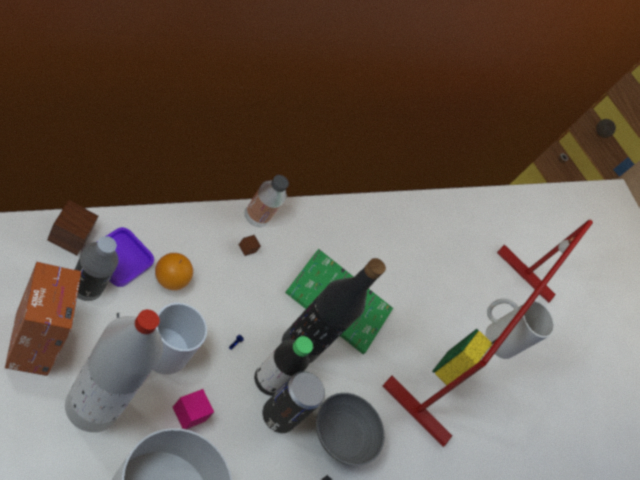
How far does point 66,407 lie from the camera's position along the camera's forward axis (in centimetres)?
141.8

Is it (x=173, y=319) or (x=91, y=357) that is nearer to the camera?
(x=91, y=357)

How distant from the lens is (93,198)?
2061 millimetres

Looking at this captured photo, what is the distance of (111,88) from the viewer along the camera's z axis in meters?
1.74

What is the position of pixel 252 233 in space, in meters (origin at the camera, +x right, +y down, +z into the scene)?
(-0.131, -0.013, 1.767)

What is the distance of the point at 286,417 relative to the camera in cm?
151.4

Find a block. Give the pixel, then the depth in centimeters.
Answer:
(249,245), 171.5 centimeters

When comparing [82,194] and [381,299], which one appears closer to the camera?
[381,299]

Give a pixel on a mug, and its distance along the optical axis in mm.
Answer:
(179, 334), 1577 mm

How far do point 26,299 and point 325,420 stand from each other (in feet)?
1.86

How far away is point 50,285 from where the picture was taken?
4.376 feet

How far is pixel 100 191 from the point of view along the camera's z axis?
204.4cm

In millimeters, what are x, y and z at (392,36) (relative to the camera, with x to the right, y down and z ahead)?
(150, -421, 1890)

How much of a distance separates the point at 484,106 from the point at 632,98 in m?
0.98

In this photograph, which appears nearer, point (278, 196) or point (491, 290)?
point (278, 196)

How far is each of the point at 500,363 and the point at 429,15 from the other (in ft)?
2.39

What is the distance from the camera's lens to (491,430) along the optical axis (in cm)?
177.2

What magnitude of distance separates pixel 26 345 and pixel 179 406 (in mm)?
270

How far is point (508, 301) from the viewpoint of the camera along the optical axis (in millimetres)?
1710
